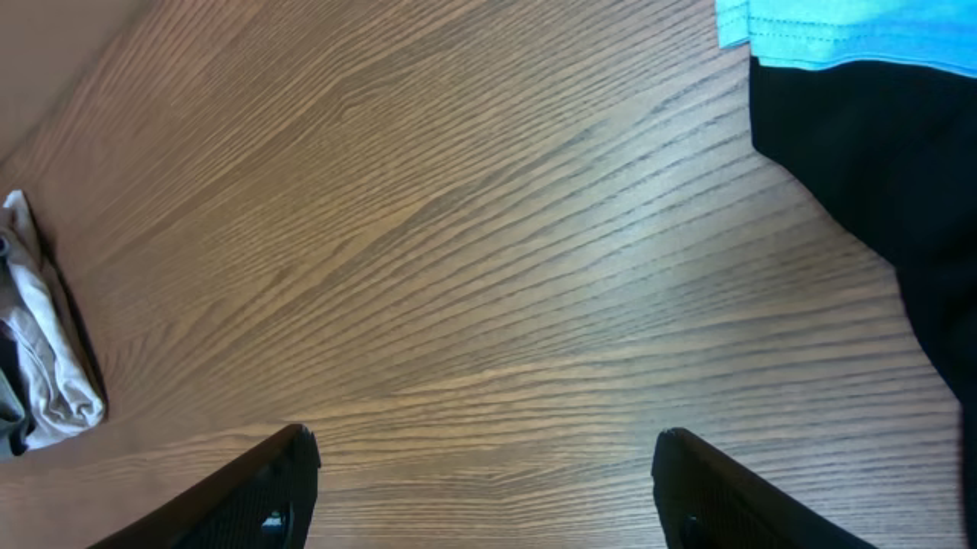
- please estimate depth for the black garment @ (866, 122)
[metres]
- approximately 0.200 m
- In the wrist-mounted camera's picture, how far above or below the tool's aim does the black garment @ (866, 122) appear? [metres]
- 0.044 m up
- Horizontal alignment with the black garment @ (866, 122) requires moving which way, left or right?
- right
